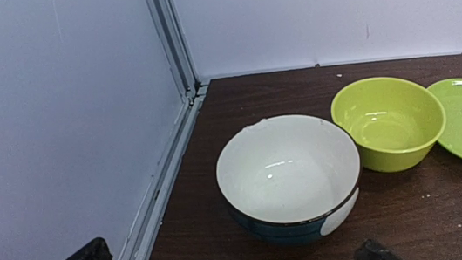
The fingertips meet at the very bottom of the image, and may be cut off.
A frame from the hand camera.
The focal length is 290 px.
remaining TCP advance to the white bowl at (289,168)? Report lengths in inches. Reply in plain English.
Measured along the approach axis, the fingertips are short of the white bowl at (289,168) by 5.9 in.
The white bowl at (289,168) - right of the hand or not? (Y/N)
Y.
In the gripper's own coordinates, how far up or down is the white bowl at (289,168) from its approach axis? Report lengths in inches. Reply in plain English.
For the arm to point straight at the white bowl at (289,168), its up/down shift in the tool frame is 2.8 in down.
